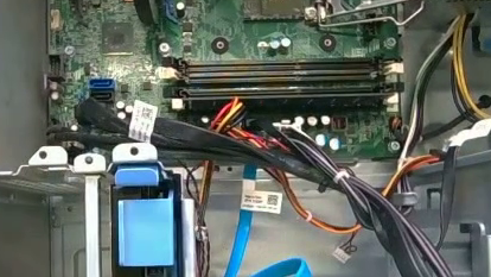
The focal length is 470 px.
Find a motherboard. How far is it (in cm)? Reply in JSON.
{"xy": [185, 16], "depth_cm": 32.8}
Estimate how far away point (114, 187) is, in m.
0.190
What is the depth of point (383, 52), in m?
0.324
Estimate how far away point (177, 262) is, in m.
0.191
